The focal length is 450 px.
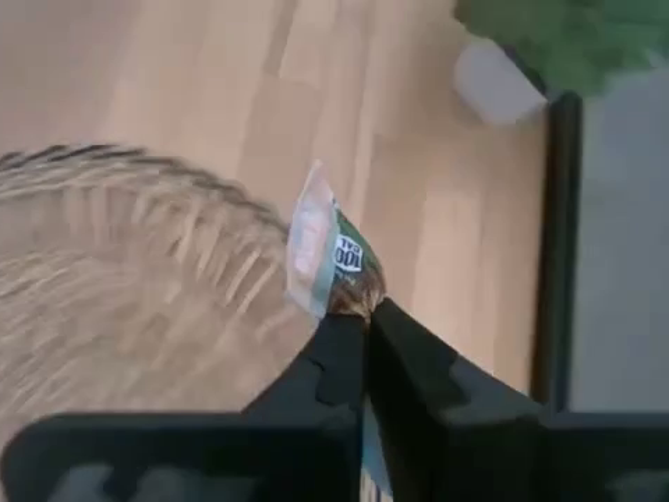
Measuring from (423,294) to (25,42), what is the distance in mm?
304

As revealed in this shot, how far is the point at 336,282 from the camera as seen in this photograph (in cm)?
10.4

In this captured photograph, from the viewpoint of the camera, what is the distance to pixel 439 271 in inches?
12.54

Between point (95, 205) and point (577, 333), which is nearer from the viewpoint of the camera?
point (95, 205)

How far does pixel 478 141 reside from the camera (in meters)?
0.34

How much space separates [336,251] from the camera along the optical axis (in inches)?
4.18

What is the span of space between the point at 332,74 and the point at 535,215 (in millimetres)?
185

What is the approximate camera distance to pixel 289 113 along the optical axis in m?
0.31

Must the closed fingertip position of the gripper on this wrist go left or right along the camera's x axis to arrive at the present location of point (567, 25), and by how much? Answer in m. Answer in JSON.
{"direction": "right", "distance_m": 0.122}

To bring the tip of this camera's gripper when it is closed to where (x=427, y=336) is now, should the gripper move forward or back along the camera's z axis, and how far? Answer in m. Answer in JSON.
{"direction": "back", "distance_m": 0.027}

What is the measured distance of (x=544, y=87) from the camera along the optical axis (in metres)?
0.29

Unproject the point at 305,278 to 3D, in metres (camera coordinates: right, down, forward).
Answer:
(-0.007, 0.006, 0.106)

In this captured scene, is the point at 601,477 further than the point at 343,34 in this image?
No

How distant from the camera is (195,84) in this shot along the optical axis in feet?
0.96

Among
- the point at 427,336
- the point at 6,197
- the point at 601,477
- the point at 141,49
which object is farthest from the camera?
the point at 141,49

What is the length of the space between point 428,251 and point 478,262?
1.55 inches

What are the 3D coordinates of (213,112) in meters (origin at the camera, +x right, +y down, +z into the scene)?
(-0.080, -0.092, 0.293)

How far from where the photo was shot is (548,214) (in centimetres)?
34.6

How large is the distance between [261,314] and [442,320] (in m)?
0.13

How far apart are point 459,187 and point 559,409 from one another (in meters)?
0.17

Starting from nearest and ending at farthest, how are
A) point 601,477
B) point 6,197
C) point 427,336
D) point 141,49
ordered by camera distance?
point 601,477 < point 427,336 < point 6,197 < point 141,49

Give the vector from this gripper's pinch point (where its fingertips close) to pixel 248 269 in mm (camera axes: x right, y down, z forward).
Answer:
(-59, -6, 169)

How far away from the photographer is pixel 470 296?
1.056ft

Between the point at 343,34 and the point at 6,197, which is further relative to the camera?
the point at 343,34

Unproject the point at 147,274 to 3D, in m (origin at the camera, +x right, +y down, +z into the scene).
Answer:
(-0.113, 0.014, 0.263)

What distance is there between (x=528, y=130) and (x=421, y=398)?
0.34m

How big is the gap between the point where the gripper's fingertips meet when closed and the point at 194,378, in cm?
18.4
